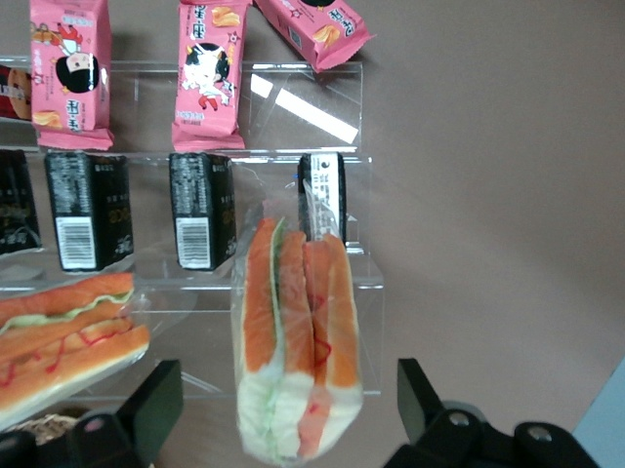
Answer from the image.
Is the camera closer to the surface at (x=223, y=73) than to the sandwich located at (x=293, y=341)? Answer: Nope
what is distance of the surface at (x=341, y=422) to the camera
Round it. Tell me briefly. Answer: About 15 cm from the camera.
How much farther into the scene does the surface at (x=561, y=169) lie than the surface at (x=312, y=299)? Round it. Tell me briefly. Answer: 21 cm more distance.
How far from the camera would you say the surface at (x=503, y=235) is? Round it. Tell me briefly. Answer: Maybe 38 cm.
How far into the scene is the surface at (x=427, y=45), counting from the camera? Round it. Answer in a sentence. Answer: The camera is 35 cm from the surface at (x=427, y=45).
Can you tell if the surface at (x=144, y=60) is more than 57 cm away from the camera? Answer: Nope
